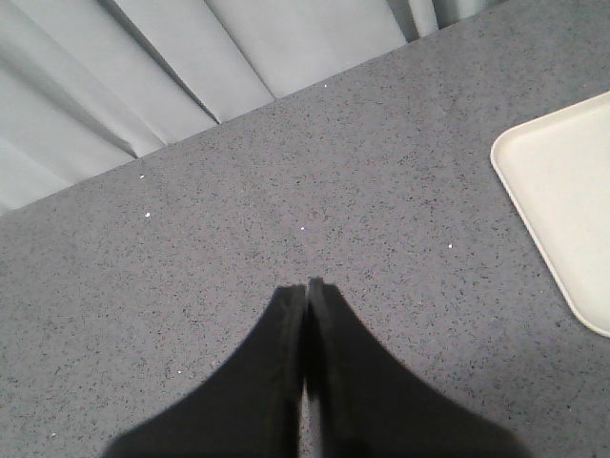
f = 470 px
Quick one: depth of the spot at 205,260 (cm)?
54.0 cm
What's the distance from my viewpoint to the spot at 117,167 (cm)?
70.1 cm
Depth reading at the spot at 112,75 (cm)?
57.0 cm
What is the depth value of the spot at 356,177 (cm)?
52.1 cm
